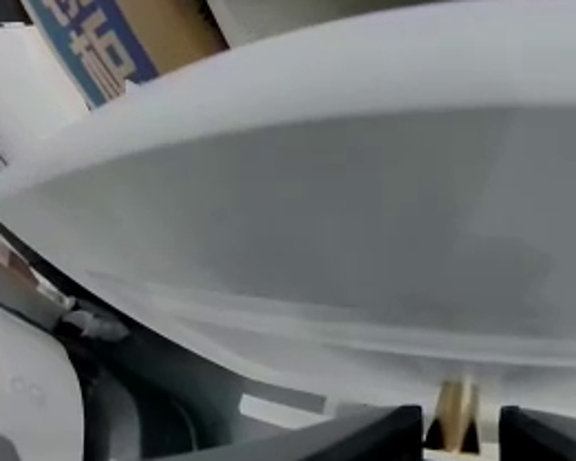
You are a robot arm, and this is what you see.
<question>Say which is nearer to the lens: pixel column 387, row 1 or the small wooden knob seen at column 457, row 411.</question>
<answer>the small wooden knob seen at column 457, row 411</answer>
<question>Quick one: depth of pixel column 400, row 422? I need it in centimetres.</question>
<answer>around 8.6 cm</answer>
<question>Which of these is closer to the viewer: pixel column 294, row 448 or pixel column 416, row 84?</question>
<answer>pixel column 416, row 84</answer>
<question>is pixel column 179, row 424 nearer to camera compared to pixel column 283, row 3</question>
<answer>no</answer>
